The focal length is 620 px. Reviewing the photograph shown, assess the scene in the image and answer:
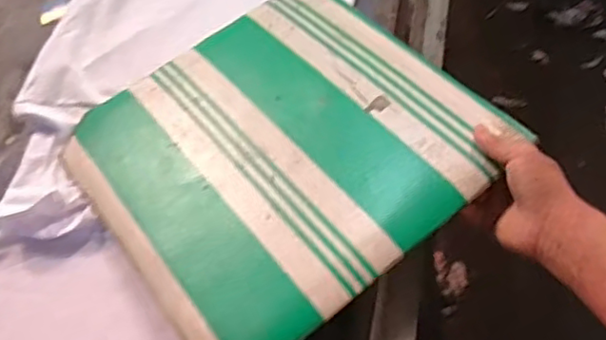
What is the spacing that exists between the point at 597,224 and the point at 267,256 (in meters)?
0.299

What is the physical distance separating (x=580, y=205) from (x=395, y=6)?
1.348 feet

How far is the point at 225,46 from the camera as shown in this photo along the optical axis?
31.14 inches

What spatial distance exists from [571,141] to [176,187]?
1491 mm

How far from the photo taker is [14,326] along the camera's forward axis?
2.229 feet

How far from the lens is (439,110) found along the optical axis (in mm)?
639

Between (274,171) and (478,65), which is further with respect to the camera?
(478,65)

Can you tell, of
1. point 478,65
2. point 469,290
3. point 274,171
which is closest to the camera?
point 274,171

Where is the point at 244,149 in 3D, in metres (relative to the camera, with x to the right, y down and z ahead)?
(-0.060, -0.021, 0.677)

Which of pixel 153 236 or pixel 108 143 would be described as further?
pixel 108 143

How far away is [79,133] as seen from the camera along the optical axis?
0.769 metres

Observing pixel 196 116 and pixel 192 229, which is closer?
pixel 192 229

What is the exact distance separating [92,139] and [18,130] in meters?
0.108

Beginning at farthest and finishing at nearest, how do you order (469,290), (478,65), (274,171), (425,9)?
(478,65) → (469,290) → (425,9) → (274,171)

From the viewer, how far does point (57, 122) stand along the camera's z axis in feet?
2.556

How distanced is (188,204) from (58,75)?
28.7cm

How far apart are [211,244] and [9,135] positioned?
347 millimetres

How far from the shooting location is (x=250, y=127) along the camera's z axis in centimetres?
69.6

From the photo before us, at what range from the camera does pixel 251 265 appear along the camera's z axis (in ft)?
1.930

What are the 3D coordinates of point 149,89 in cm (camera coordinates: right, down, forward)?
(-17.7, -9.5, 77.6)

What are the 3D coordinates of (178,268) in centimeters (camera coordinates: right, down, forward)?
(-11.5, 9.3, 60.9)

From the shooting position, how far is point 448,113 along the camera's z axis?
63.4 cm

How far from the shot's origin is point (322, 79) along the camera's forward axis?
709mm
